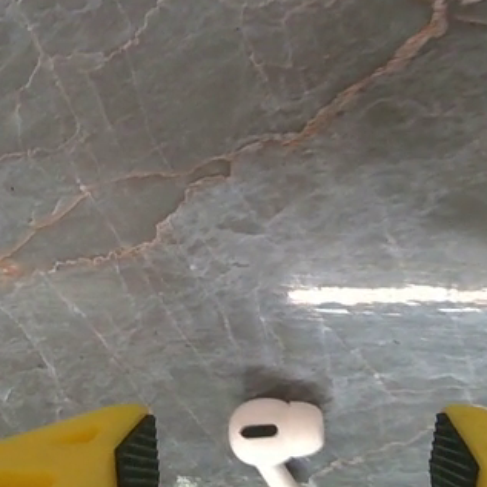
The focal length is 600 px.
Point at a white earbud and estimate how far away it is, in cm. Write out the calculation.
Location: (271, 432)
Edges: (229, 423), (302, 457)
Apparent size = sqrt((302 - 229)^2 + (457 - 423)^2) = 81 px
True size ≈ 1.9 cm
Depth = focal length * true size / apparent size = 600 * 1.9 / 81 = 14.1 cm
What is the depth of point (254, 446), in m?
0.14
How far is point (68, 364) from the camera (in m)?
0.16
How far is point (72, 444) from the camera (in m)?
0.07
